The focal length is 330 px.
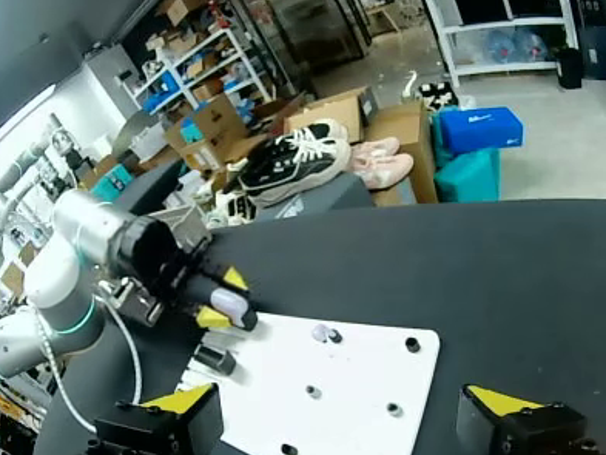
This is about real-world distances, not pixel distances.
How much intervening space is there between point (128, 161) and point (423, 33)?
4673mm

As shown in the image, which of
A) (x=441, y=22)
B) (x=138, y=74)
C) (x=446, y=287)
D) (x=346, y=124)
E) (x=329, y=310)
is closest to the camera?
(x=446, y=287)

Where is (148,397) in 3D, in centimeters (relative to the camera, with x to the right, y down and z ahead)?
(-23.1, 23.3, 38.6)

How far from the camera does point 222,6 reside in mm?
2904

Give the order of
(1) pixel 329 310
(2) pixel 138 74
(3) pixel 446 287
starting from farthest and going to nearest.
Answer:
(2) pixel 138 74, (1) pixel 329 310, (3) pixel 446 287

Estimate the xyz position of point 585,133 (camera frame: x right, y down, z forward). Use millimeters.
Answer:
(1690, -667, 1388)

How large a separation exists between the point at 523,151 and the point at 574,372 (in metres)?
1.802

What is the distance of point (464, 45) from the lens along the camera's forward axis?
2434 mm

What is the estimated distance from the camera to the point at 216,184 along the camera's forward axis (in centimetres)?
194.4

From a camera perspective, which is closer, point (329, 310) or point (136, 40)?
point (329, 310)

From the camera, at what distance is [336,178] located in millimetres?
827

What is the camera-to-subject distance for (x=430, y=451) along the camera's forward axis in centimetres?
19.0

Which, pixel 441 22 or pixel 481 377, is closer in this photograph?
pixel 481 377

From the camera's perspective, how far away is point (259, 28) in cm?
295.1

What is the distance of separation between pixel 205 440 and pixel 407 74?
391.3cm

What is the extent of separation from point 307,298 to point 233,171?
2.255 feet

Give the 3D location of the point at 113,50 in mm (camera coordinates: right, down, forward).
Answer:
(-3193, -3021, 4148)

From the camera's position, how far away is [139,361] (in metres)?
0.455

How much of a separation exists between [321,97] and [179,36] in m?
2.002

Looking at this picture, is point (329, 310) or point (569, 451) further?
point (329, 310)

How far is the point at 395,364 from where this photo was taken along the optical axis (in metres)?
0.256

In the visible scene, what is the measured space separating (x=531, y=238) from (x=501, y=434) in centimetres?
29.6

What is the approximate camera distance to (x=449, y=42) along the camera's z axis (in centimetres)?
242.5
